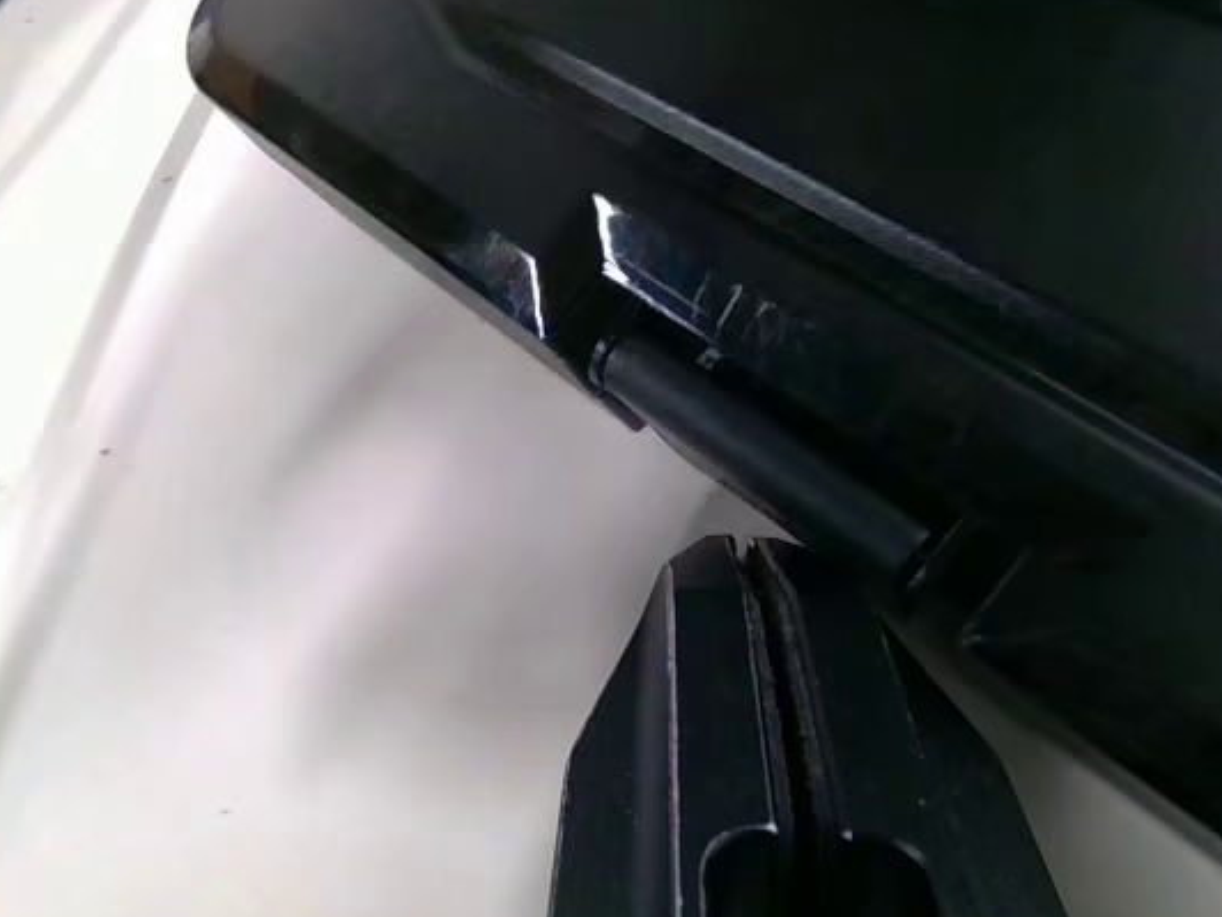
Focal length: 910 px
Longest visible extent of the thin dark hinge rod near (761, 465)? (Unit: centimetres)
3.2
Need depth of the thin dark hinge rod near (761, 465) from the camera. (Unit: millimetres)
76
